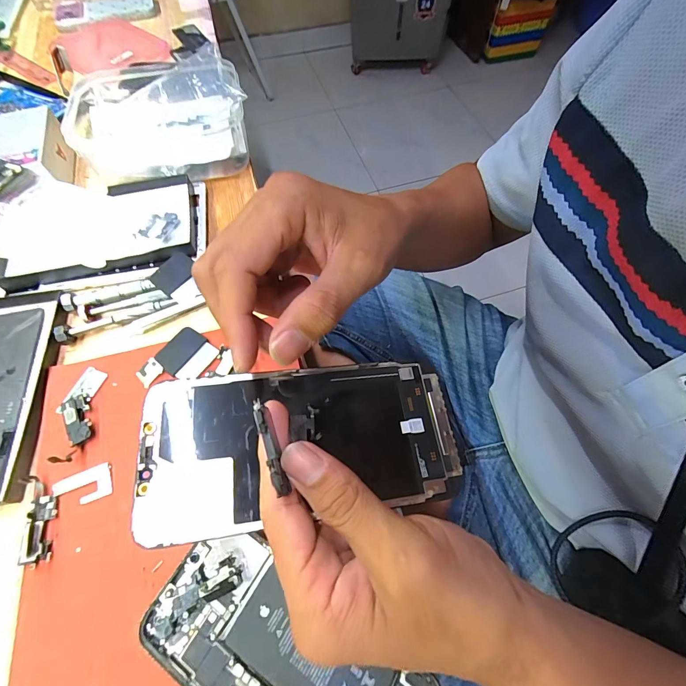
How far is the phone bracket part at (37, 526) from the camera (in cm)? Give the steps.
Edge pixels: (36, 476), (26, 565)
Physical size: about 5.9 cm
Size in pixels = sqrt((36 - 26)^2 + (565 - 476)^2) = 90 px
Focal length: about 350 px
Distance from the camera = focal length * physical size / size in pixels = 350 * 5.9 / 90 = 22.9 cm
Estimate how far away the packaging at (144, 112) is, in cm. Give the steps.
Edge pixels: (60, 125), (244, 124)
Physical size: about 20.0 cm
Size in pixels = sqrt((244 - 60)^2 + (125 - 124)^2) = 184 px
Distance from the camera = focal length * physical size / size in pixels = 350 * 20.0 / 184 = 38.0 cm
